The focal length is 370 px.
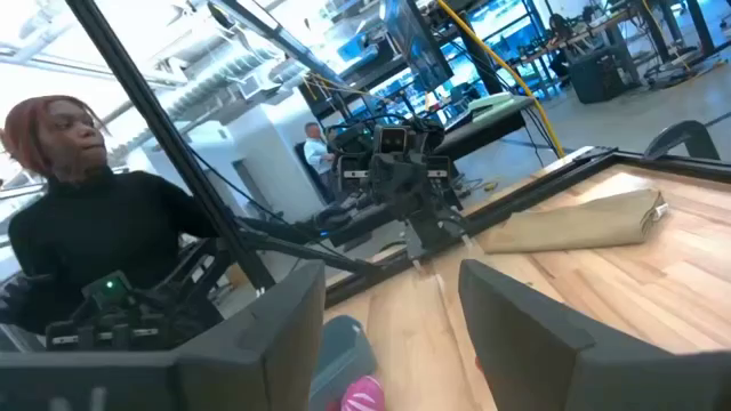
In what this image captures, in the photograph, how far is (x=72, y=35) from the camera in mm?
3108

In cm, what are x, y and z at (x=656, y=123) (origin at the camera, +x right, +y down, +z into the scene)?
(208.1, -59.8, 260.1)

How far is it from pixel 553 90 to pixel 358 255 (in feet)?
13.950

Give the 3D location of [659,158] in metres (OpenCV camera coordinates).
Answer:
(0.464, -0.078, 0.573)

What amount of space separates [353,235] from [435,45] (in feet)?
1.919

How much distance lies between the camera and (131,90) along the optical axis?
0.685 m

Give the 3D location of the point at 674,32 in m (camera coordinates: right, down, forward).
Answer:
(2.824, -1.592, 3.326)

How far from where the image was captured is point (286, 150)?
15.830 feet

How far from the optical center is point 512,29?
4255 mm

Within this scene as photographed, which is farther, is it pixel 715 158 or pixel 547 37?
pixel 547 37

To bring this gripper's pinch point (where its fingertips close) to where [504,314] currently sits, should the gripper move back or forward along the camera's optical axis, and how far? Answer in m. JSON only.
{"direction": "back", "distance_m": 0.029}

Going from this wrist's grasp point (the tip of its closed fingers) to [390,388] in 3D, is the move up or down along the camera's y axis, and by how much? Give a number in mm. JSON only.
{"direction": "down", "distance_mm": 201}

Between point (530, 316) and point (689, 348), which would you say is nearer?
point (530, 316)

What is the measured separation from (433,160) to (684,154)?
0.382 metres

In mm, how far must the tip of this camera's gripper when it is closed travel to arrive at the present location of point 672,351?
330

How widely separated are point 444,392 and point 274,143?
15.393 ft

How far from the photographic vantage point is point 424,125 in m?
0.854

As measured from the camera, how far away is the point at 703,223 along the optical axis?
1.381ft

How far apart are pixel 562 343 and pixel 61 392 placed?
0.068 metres

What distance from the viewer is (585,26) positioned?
3.708 m

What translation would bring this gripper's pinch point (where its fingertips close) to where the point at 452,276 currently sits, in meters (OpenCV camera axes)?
(0.140, 0.097, 0.511)

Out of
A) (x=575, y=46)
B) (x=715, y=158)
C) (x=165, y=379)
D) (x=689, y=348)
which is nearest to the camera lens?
(x=165, y=379)

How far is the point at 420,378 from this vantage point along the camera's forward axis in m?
0.436

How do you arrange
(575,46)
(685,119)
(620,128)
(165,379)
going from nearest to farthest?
(165,379)
(685,119)
(620,128)
(575,46)

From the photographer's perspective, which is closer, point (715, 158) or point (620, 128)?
point (715, 158)

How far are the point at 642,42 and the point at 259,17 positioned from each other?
3602 mm

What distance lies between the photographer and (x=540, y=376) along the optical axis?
68 millimetres
